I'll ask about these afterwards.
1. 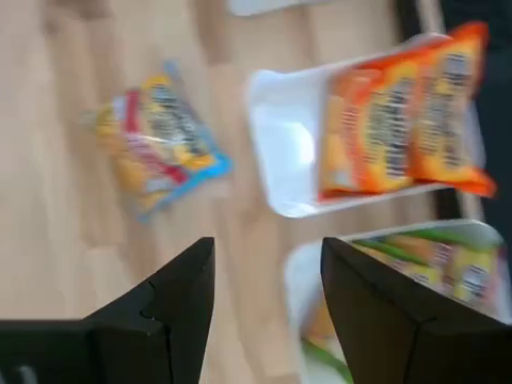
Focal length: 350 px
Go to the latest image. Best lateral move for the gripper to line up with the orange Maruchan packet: right.
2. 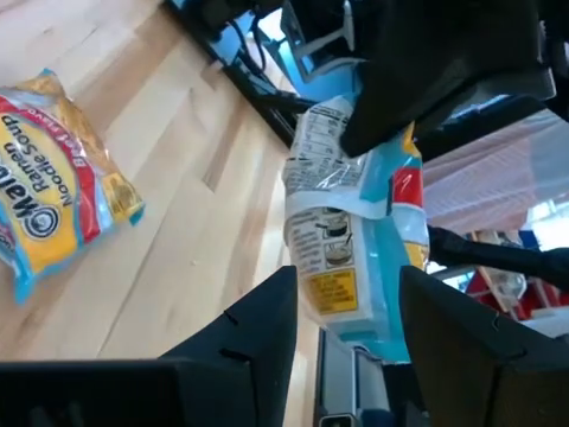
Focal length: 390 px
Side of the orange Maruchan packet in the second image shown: left.
